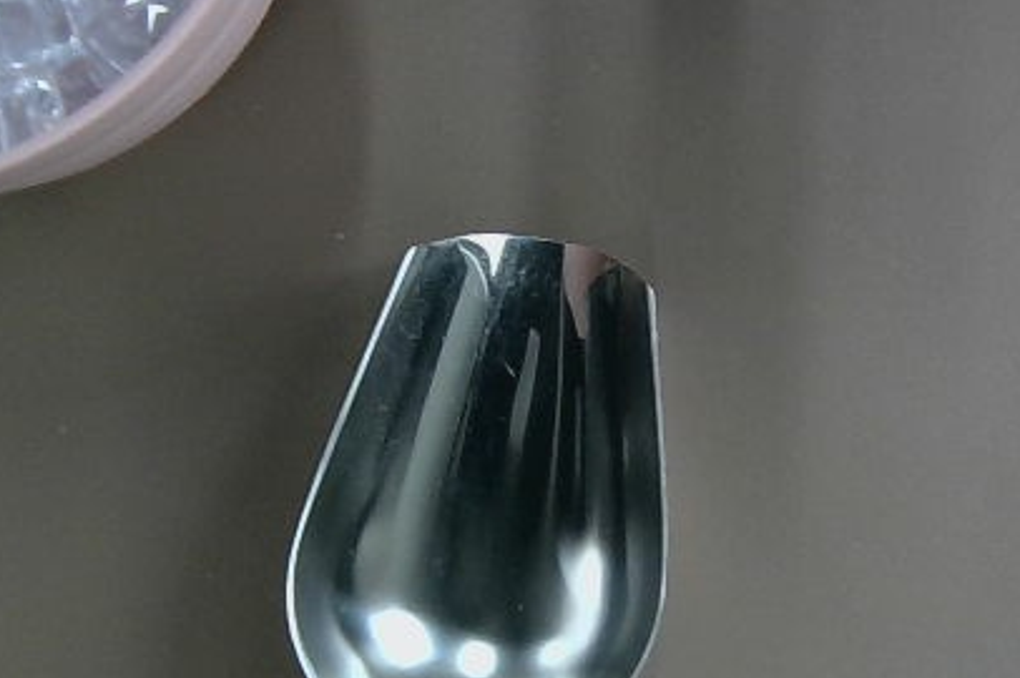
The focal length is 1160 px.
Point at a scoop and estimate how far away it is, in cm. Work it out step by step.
Pixel: (478, 556)
Endpoints: (292, 626), (654, 626)
Apparent size = 654 − 292 = 362 px
Physical size ≈ 9.4 cm
Distance = focal length × physical size / apparent size = 1160 × 9.4 / 362 = 30.1 cm
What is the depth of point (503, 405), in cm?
32.1
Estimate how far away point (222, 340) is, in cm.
34.4
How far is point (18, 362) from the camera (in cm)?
34.4
